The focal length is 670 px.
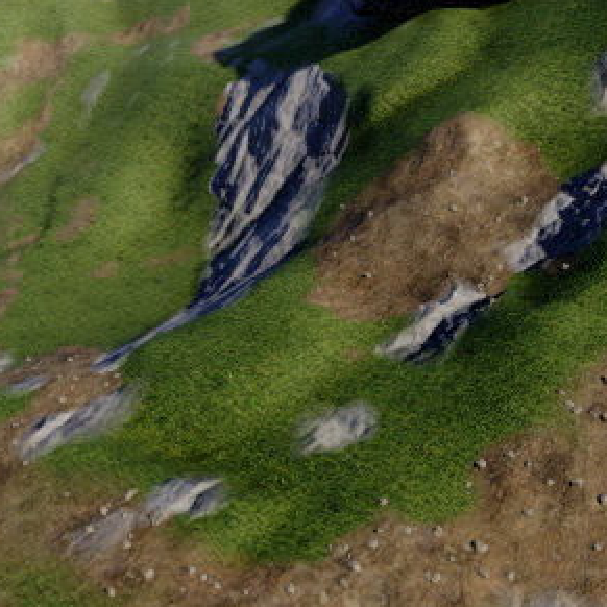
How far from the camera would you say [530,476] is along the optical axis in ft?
60.2

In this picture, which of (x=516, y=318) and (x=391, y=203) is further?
(x=391, y=203)

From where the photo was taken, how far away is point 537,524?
1751cm

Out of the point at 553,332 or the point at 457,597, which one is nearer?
the point at 457,597

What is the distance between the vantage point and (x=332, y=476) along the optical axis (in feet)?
65.1

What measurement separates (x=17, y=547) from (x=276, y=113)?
28.8 metres

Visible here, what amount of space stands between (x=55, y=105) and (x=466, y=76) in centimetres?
3461

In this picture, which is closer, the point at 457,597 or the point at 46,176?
the point at 457,597

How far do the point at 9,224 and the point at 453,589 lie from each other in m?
37.9

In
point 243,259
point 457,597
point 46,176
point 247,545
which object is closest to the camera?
point 457,597

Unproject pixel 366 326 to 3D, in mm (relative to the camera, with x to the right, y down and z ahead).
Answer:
(2066, 891, 25094)

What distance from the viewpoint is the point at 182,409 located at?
77.5 feet

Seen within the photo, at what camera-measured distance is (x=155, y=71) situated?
161 feet

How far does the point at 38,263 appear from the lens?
3909cm

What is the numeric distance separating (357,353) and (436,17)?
21.0 m

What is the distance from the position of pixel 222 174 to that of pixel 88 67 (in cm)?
2131

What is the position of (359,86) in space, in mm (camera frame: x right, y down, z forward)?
(2529, -10967, 35425)

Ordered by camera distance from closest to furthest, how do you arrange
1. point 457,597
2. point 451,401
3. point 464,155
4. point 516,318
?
1. point 457,597
2. point 451,401
3. point 516,318
4. point 464,155

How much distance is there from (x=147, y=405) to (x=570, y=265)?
15241 millimetres

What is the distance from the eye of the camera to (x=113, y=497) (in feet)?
65.1

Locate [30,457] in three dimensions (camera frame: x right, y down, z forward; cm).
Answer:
(-964, 545, 2198)

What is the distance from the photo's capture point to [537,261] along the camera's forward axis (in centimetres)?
2479

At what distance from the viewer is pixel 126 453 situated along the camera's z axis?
21.9 meters
